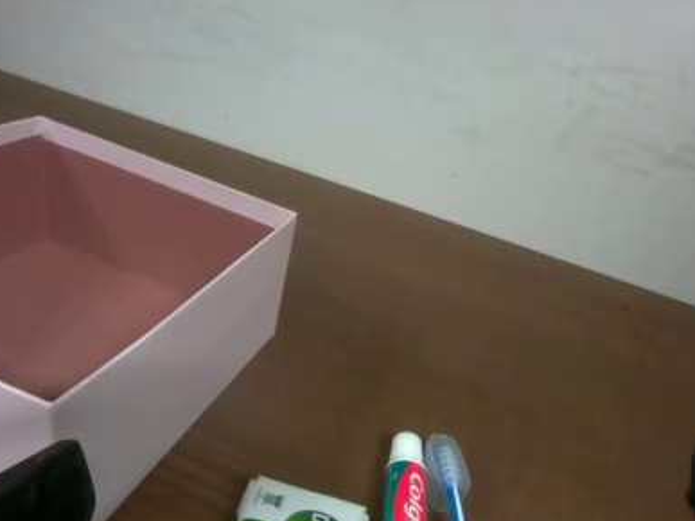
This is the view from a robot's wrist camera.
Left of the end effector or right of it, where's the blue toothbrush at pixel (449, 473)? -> right
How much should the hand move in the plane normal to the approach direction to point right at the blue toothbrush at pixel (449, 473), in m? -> 0.040 metres to the right, 0.153 metres down
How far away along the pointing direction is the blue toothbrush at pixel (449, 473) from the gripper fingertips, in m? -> roughly 0.155 metres
